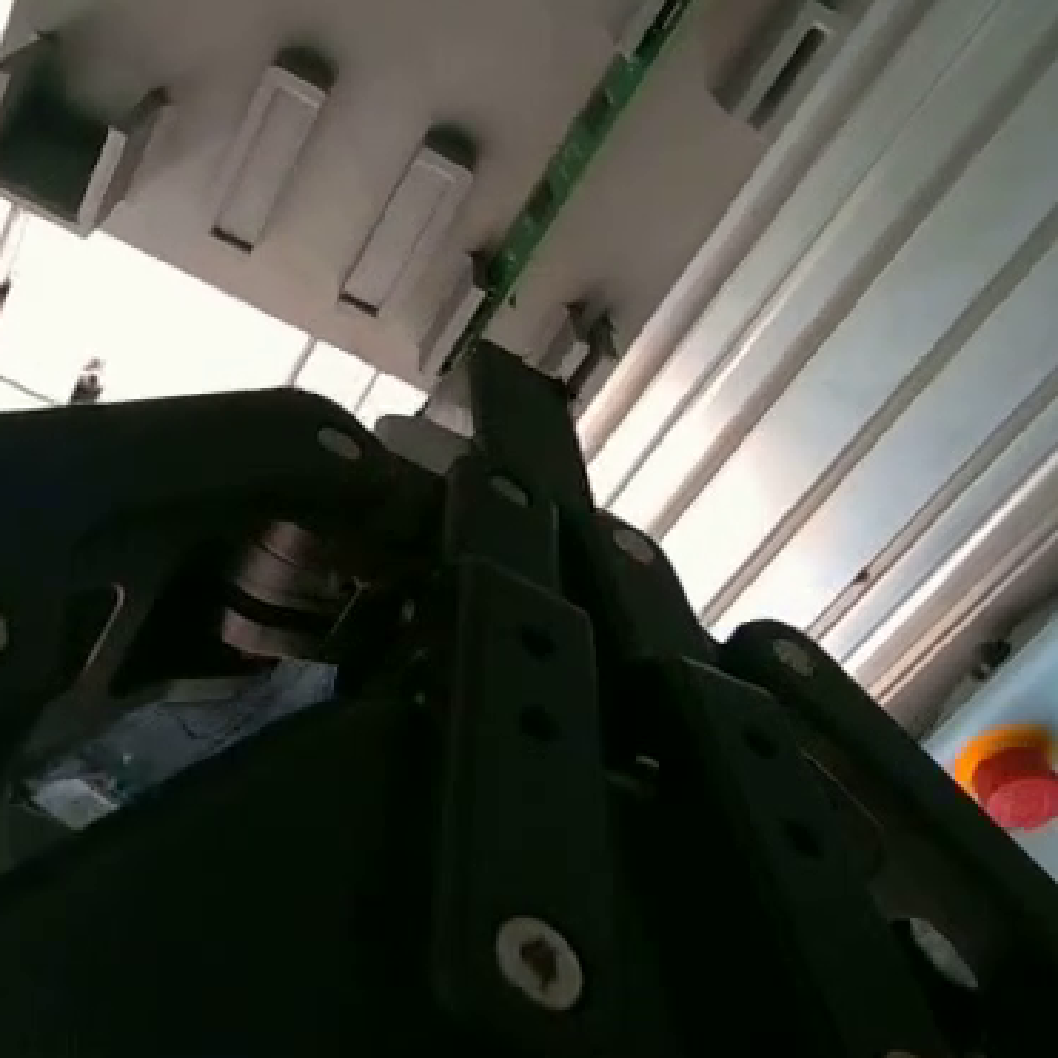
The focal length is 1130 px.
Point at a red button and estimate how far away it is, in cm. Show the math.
Pixel: (1016, 782)
Endpoints: (995, 754), (1046, 826)
Size in the image = sqrt((1046 - 995)**2 + (826 - 754)**2) = 88 px
True size ~ 3.2 cm
Distance from the camera = focal length * true size / size in the image = 1130 * 3.2 / 88 = 41.1 cm
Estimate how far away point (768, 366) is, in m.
0.372
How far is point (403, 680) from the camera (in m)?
0.094
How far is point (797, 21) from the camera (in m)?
0.289
